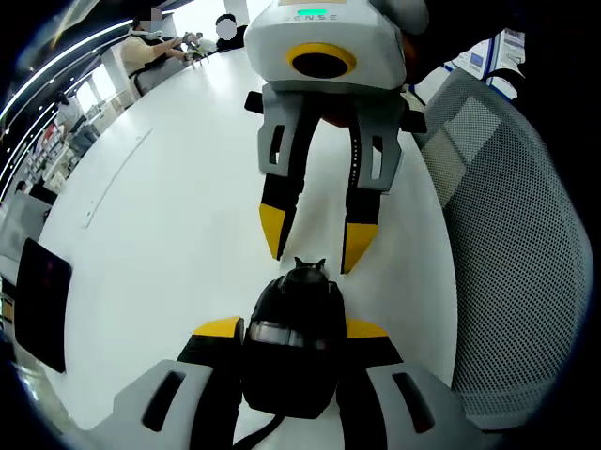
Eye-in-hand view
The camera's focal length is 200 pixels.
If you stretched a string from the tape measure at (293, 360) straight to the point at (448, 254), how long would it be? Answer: 7.6 inches
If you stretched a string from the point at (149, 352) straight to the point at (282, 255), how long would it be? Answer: 7.0 inches
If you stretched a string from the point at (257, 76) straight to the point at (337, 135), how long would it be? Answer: 16.6 inches
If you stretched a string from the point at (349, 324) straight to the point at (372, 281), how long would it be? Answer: 3.0 inches
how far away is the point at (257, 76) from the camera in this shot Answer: 18.3 inches
